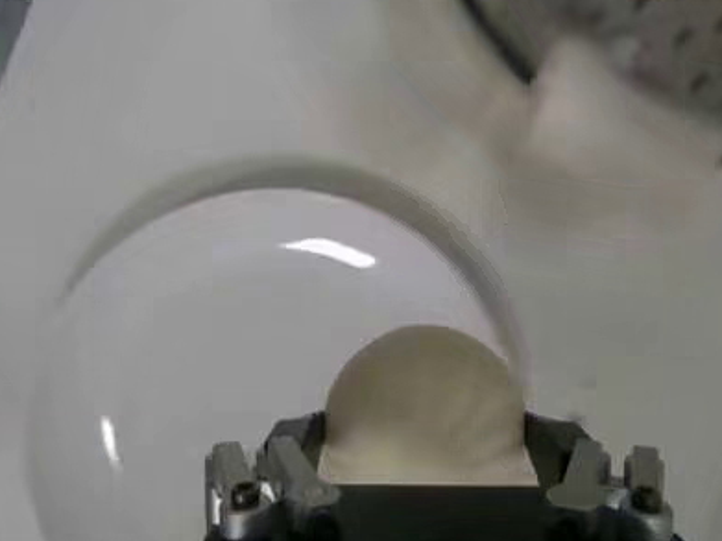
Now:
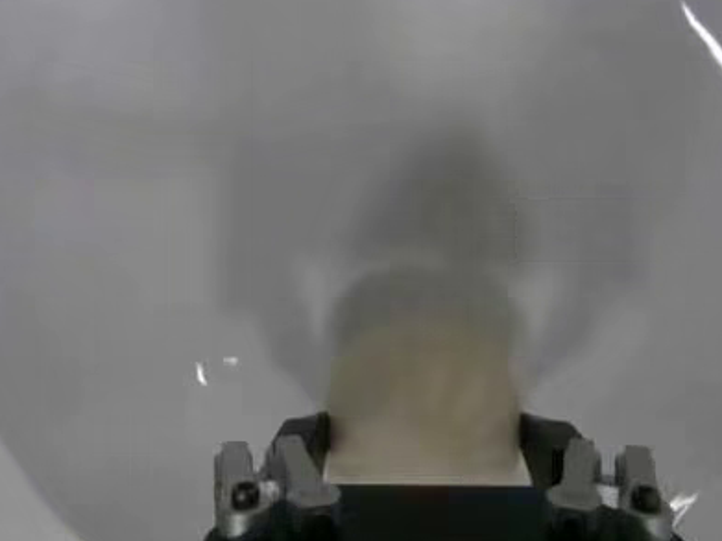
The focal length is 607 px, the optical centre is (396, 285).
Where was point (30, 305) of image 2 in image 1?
[40, 397]
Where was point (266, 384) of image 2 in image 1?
[152, 473]
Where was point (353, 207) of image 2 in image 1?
[232, 396]
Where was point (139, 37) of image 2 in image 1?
[151, 282]
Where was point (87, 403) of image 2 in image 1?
[52, 458]
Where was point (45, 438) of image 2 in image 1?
[24, 472]
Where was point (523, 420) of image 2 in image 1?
on the gripper
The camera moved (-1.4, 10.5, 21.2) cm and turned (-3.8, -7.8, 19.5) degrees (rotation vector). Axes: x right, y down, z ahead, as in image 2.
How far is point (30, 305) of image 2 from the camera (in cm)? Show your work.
Match in image 1: (40, 397)
Lens distortion: small
Without the rotation = (40, 397) rotated by (3.8, 7.8, -19.5) degrees = (192, 441)
Shift in x = 192 − 30 = 162 px
Pixels from centre = 192 − 396 = -204 px
Depth = (focal length × move right − pixels from centre × move ahead) / shift = (607 × (-1.4) − (-204) × 21.2) / 162 = (-849.8 − (-4324.8)) / 162 = 3475 / 162 = 21.5 cm
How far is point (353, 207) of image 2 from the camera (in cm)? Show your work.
Match in image 1: (232, 396)
Lens distortion: small
Without the rotation = (232, 396) rotated by (3.8, 7.8, -19.5) degrees = (356, 386)
Shift in y = 386 − 207 = 179 px
Pixels from centre = 386 − 285 = 101 px
Depth = (focal length × move down − pixels from centre × move ahead) / shift = (607 × 10.5 − 101 × 21.2) / 179 = (6373.5 − 2141.2) / 179 = 4232.3 / 179 = 23.6 cm
